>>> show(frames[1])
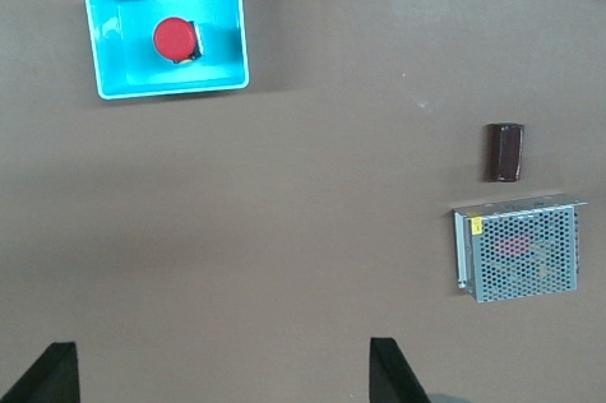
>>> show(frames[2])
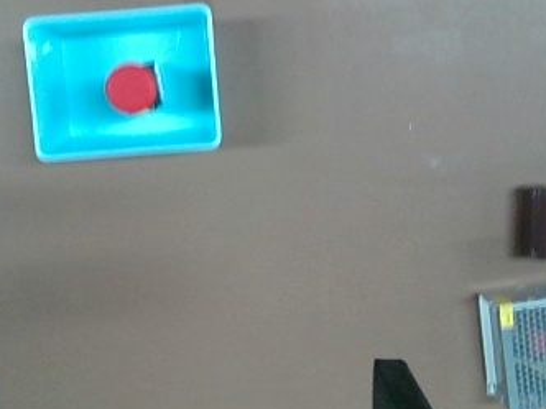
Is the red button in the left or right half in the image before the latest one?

left

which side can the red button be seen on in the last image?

left

